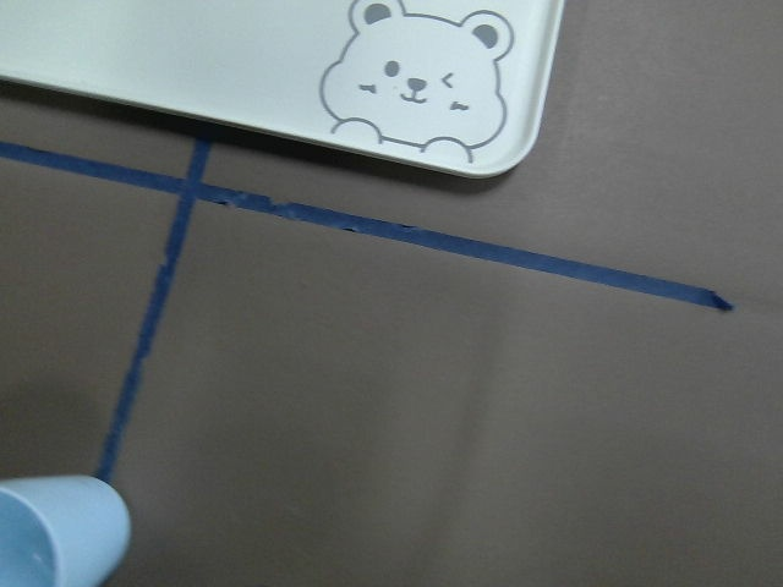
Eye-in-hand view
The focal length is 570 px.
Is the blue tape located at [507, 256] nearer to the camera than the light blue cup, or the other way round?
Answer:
light blue cup
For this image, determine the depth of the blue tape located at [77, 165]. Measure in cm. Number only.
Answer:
33.6
